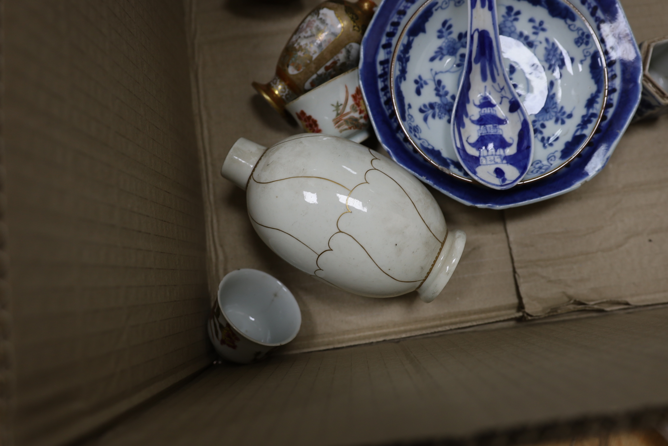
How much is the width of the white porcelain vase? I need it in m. Around 0.075m.
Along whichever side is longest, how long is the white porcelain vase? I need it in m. Around 0.138m.
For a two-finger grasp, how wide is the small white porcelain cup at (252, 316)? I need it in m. Around 0.057m.
